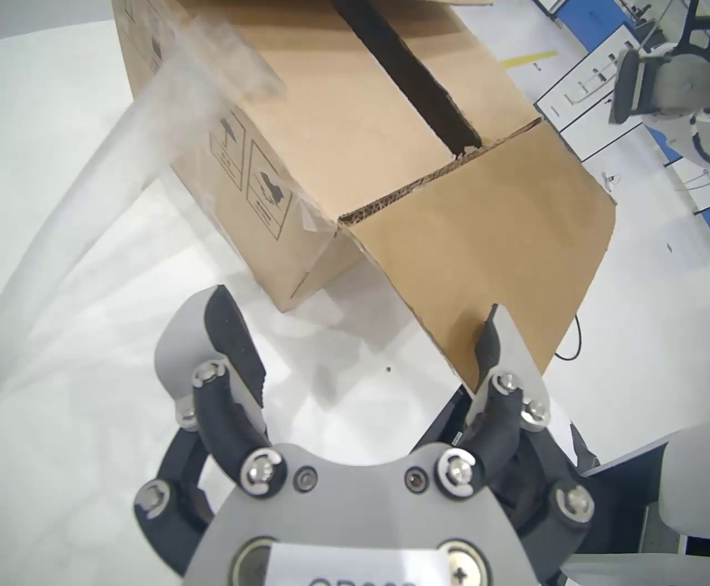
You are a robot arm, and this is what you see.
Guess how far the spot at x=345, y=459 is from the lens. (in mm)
239 millimetres

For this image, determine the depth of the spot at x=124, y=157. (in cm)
12.3 centimetres

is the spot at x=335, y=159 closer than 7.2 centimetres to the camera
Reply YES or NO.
NO

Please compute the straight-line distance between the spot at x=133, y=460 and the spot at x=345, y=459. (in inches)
6.5 inches

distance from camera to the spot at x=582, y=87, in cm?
199.4 centimetres

